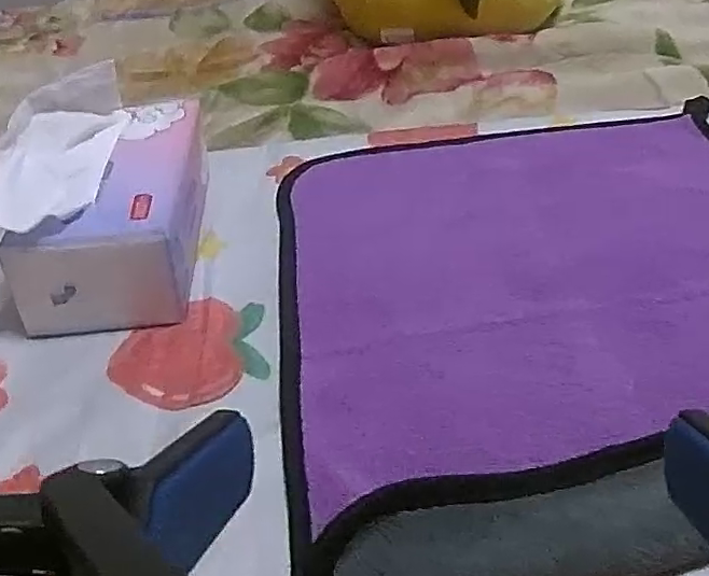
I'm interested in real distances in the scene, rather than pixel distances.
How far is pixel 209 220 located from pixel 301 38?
36.2 centimetres

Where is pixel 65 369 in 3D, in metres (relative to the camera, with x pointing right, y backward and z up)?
(-0.144, -0.379, -0.041)

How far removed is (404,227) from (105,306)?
0.169 m

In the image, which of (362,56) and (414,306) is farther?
(362,56)

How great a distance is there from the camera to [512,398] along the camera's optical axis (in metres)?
0.334

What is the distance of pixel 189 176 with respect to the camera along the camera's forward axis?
1.452ft

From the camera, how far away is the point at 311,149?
54.1 centimetres

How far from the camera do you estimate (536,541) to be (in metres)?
0.256

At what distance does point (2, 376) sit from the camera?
0.375 m

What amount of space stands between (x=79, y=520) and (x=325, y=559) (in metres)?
0.164

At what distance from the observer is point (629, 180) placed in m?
0.467

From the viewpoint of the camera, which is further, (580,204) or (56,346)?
(580,204)

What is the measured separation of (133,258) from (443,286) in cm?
15.4

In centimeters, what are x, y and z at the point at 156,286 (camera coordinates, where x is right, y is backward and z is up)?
(-9.8, -38.7, 0.0)

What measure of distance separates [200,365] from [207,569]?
4.56 inches

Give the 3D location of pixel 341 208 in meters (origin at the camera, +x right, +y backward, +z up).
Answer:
(-0.008, -0.467, 0.046)

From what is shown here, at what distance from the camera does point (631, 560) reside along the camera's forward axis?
253mm

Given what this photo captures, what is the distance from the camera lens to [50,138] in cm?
42.0

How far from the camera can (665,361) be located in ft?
1.115

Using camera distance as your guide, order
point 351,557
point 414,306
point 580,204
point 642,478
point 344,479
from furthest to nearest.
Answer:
point 580,204, point 414,306, point 344,479, point 642,478, point 351,557

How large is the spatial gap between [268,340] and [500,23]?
0.459 meters

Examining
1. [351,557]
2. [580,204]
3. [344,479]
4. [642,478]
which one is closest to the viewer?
[351,557]

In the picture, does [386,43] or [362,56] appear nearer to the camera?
[362,56]
